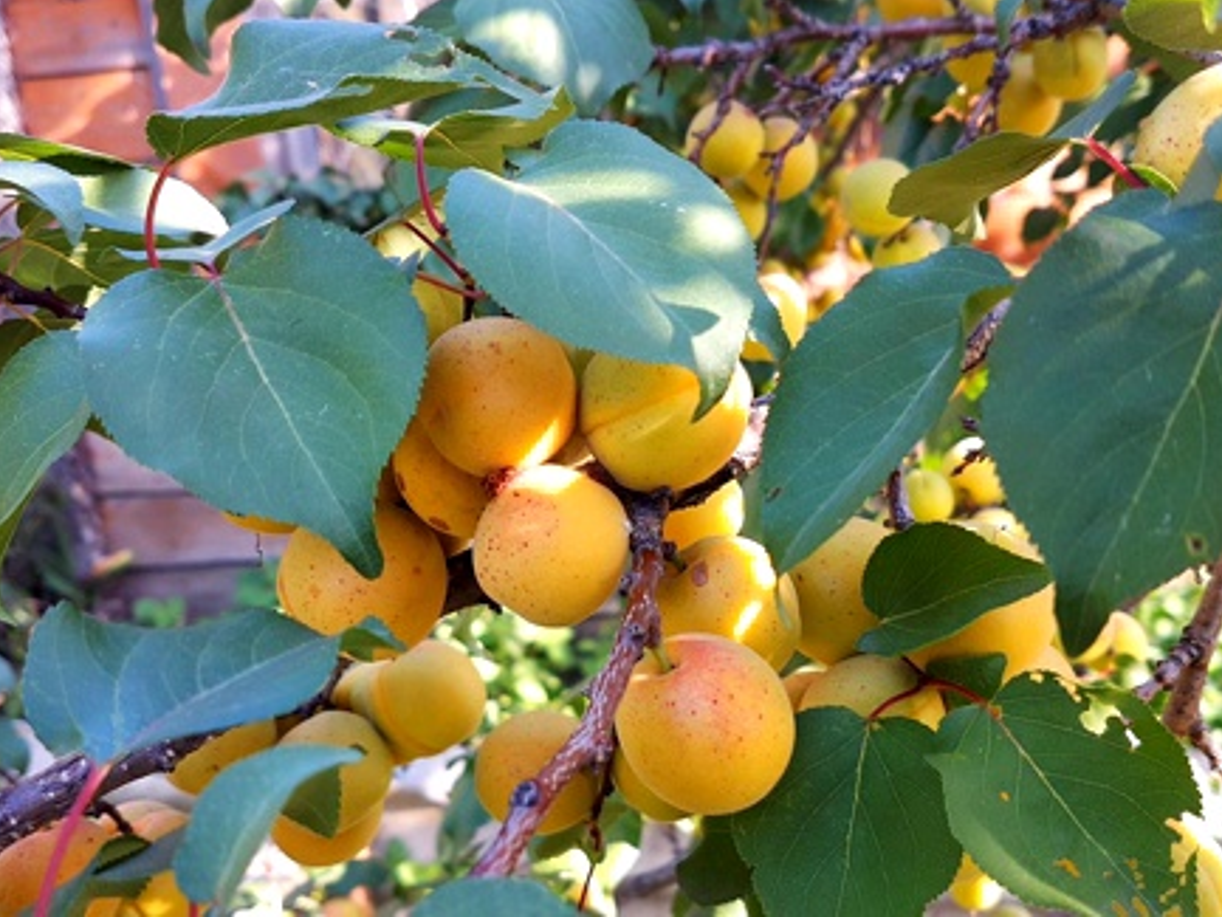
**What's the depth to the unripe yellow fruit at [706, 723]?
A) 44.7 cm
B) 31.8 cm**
A

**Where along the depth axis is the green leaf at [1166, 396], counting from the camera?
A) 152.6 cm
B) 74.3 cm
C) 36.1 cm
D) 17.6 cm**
C

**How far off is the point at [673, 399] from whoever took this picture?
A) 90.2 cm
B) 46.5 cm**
B

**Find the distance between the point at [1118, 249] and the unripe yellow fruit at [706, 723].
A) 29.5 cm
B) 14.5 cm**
B

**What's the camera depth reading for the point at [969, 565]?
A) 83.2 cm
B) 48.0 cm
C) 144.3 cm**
B

